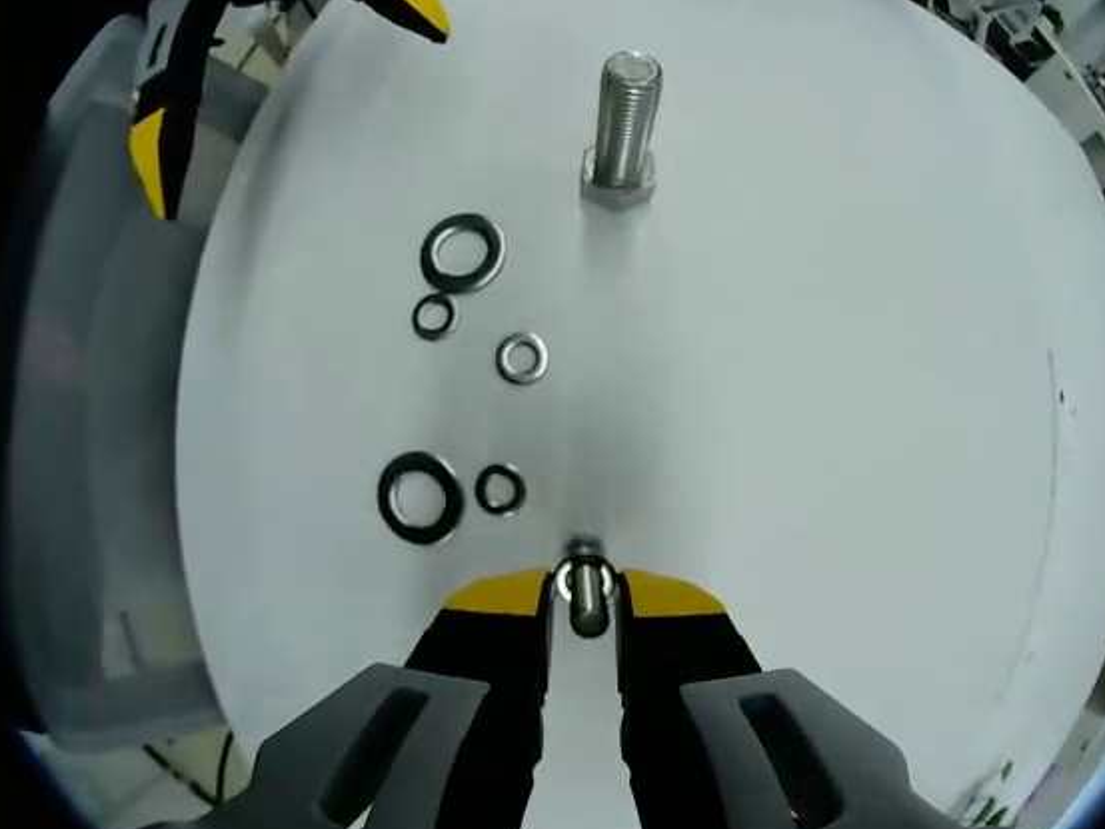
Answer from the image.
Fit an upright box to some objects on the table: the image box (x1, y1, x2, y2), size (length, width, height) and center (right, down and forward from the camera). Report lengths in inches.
1. large silver bolt: [581, 52, 663, 210]; [1.1, 1.0, 2.6]; [0.9, -3.7, 4.9] in

